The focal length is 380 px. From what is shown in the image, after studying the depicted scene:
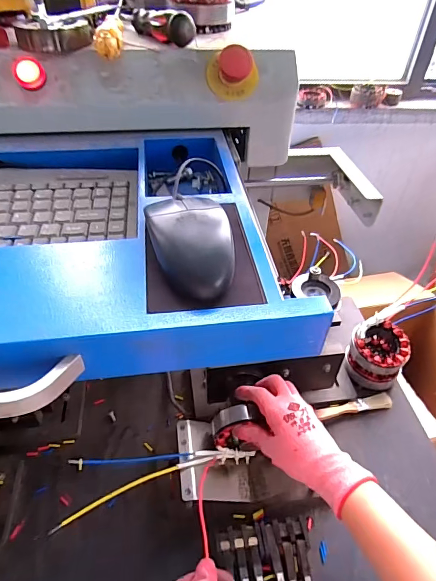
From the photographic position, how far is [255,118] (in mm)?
460

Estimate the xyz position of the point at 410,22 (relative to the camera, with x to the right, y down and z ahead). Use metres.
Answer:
(0.570, -0.796, 1.133)

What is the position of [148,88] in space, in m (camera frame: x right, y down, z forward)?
(-0.079, -0.229, 0.433)

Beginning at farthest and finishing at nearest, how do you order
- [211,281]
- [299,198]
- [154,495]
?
1. [299,198]
2. [154,495]
3. [211,281]

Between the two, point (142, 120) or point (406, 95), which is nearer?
point (142, 120)

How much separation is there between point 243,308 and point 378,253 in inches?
55.04

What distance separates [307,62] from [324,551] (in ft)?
4.580

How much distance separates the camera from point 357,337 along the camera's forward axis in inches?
24.27

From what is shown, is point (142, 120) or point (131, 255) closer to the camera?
point (131, 255)

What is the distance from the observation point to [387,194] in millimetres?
1385

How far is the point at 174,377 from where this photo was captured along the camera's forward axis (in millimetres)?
638

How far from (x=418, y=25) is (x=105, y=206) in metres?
1.239

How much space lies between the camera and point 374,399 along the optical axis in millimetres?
613

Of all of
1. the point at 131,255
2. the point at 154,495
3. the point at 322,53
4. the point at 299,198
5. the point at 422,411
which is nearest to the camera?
the point at 131,255

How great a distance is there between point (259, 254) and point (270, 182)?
0.314 m

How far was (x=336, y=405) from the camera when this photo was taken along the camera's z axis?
0.618 meters

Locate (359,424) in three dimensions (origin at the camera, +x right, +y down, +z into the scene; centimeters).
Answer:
(21.7, 20.6, 59.0)

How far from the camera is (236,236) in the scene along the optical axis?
316 mm

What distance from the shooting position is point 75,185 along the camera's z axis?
0.394m

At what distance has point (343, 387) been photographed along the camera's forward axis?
62.3 centimetres

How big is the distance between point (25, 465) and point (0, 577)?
0.123 metres

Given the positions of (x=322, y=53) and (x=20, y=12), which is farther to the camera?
(x=322, y=53)

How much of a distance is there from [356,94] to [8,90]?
1075mm
